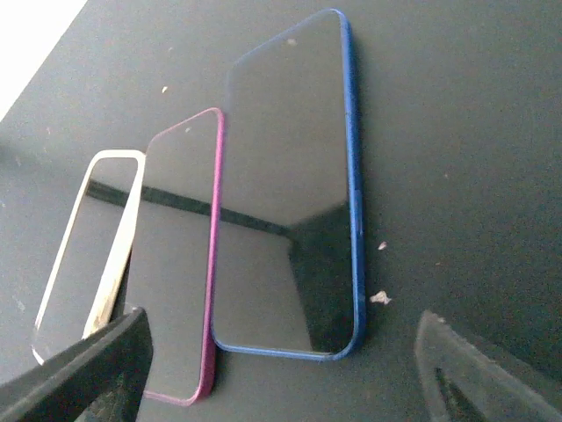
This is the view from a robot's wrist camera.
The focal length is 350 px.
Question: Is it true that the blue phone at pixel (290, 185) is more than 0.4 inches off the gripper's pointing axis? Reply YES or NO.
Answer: YES

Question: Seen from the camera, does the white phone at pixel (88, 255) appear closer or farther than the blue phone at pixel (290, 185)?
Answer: farther

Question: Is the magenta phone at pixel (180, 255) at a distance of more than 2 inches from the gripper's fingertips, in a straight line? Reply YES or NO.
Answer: YES

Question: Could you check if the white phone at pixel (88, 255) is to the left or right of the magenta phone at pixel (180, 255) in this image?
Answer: left

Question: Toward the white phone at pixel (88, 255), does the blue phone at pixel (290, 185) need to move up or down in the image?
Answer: down

